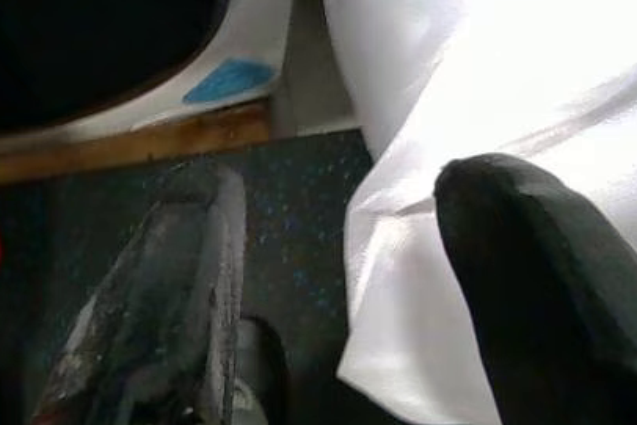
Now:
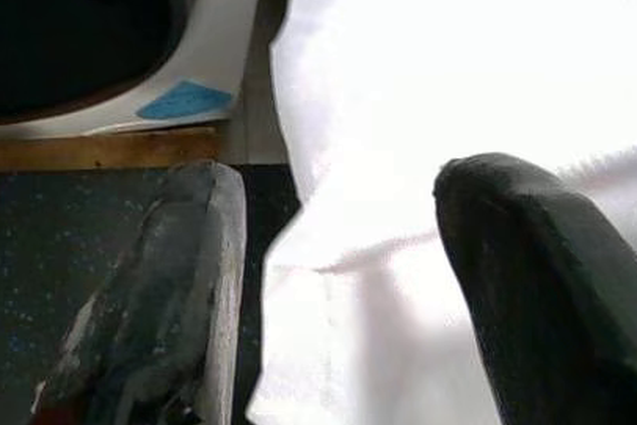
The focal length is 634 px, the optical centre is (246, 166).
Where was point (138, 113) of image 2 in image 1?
[185, 99]
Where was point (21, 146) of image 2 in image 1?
[72, 149]
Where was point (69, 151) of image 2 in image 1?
[120, 147]
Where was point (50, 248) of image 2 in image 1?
[116, 245]
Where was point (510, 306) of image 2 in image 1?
on the gripper
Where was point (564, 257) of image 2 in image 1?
on the gripper
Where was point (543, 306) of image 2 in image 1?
on the gripper
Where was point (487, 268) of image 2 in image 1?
on the gripper
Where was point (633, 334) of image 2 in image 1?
on the gripper
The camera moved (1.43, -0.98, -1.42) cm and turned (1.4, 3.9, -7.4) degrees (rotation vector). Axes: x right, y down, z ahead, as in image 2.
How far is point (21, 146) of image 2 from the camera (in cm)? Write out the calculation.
Same point in image 1: (72, 149)
Lens distortion: small
With the camera's turn undone = (72, 149) rotated by (-1.4, -3.9, 7.4) degrees = (28, 139)
Disparity in x = 28 - 21 = 7 px, too small to triangulate
Depth by eye ≈ 75.0 cm
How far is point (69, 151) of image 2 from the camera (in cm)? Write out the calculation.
Same point in image 1: (120, 147)
Lens distortion: small
With the camera's turn undone = (120, 147) rotated by (-1.4, -3.9, 7.4) degrees = (77, 143)
Disparity in x = 77 - 69 = 8 px, too small to triangulate
Depth by eye ≈ 75.1 cm
